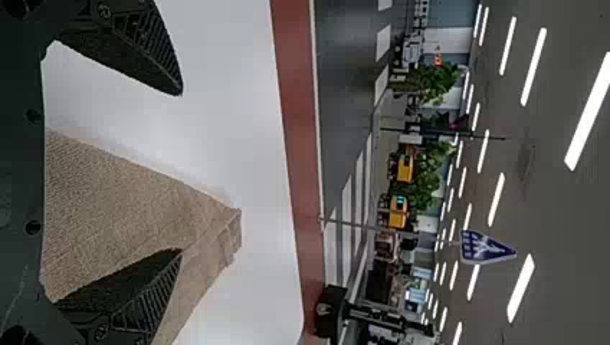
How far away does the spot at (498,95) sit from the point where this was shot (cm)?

Approximately 749.6 cm.

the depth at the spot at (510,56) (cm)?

I'd say 690.0 cm.

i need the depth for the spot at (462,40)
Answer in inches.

Approximately 516.3 in.

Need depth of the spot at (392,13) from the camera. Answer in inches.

Estimated at 289.9 in.

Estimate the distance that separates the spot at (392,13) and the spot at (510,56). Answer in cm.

Looks like 282.2 cm.

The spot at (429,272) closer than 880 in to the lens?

yes

